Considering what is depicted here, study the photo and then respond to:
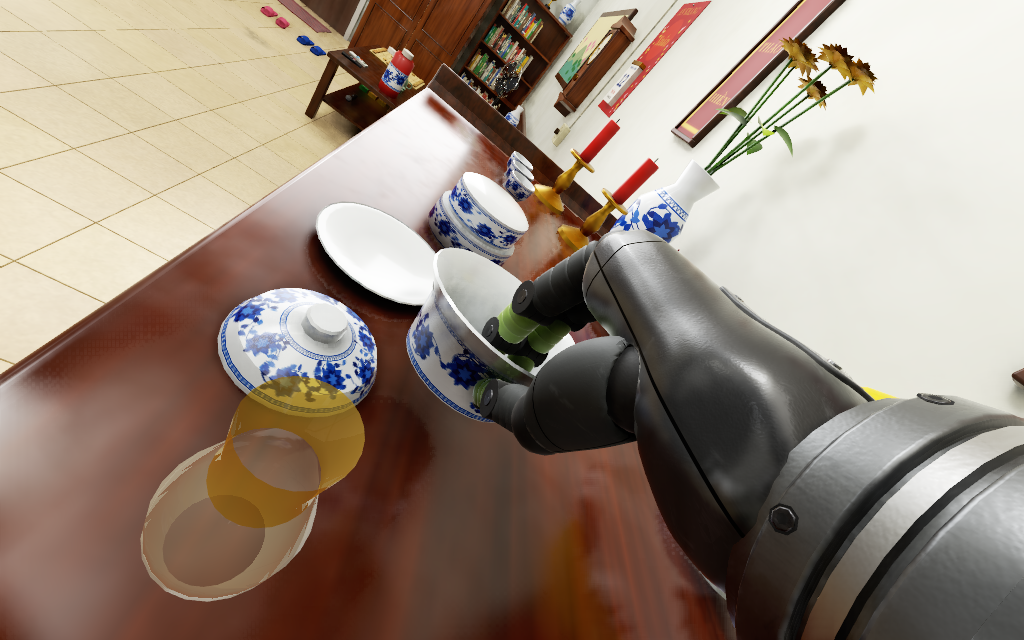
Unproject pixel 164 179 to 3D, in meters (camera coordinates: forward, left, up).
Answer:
(1.826, 1.579, 0.638)

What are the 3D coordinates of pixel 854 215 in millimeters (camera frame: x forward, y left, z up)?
(621, -529, 161)

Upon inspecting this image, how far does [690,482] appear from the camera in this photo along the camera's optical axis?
7.1 cm

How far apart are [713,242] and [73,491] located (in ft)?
3.081

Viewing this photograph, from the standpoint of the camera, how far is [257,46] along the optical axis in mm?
3247

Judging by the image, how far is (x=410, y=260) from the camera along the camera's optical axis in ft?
1.154

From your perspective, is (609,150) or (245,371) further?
(609,150)

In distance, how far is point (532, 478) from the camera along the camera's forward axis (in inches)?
11.14

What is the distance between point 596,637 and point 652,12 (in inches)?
116.61

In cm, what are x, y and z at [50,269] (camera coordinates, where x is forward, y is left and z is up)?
(130.8, 150.1, 16.4)

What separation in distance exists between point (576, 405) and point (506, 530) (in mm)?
174

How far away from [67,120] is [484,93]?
4.124 metres

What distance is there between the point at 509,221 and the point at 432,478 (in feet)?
0.835

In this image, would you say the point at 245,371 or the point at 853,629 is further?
the point at 245,371

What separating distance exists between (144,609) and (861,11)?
1366 mm

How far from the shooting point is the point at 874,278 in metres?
0.547

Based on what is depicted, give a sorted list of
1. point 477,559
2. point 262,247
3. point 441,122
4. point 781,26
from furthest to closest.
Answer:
point 781,26 → point 441,122 → point 262,247 → point 477,559

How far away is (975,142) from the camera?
53.7 cm

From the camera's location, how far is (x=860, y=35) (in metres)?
0.826

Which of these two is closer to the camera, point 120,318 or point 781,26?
point 120,318

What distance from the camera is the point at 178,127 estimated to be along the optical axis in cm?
209.2

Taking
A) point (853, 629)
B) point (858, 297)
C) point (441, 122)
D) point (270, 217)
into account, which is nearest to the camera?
point (853, 629)

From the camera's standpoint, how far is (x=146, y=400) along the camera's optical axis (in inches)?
6.48
